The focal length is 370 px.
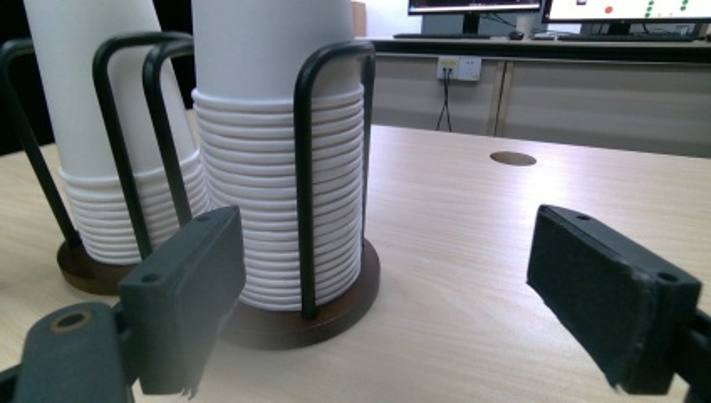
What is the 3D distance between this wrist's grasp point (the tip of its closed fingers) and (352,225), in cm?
6.7

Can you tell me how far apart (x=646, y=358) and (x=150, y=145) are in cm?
21.5

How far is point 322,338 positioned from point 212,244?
0.107 m

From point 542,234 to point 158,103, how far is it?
0.491ft

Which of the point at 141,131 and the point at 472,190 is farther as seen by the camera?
the point at 472,190

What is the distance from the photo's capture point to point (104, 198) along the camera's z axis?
0.619ft

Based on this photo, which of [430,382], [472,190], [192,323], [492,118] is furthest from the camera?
[492,118]

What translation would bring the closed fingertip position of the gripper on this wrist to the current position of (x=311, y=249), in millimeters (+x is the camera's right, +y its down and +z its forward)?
(-27, 14, 42)

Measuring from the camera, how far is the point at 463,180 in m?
0.355

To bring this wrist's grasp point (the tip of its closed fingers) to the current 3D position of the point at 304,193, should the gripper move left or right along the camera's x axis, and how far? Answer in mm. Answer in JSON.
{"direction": "left", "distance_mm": 29}

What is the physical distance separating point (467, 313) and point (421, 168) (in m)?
0.215

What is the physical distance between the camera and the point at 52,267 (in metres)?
0.227

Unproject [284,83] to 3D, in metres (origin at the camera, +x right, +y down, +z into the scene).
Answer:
(-0.026, -0.043, 0.133)

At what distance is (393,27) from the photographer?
203.4 cm

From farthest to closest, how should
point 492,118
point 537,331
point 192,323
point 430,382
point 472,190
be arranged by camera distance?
point 492,118 → point 472,190 → point 537,331 → point 430,382 → point 192,323

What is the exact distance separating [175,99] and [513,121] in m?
1.568

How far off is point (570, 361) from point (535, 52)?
1.420 meters

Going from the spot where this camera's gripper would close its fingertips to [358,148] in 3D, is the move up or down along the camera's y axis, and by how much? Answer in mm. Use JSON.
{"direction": "up", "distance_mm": 30}

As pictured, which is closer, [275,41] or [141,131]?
[275,41]

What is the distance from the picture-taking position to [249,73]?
131 mm

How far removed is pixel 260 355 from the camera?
16.5cm

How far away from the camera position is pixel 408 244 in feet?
0.823

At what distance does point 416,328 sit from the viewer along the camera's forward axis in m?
0.181

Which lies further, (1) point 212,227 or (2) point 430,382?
(2) point 430,382

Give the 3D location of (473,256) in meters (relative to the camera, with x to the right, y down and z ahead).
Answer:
(0.077, 0.036, 0.237)

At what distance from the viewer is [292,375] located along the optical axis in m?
0.155

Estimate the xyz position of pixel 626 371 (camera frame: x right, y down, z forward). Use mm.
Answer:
(50, 31, 67)
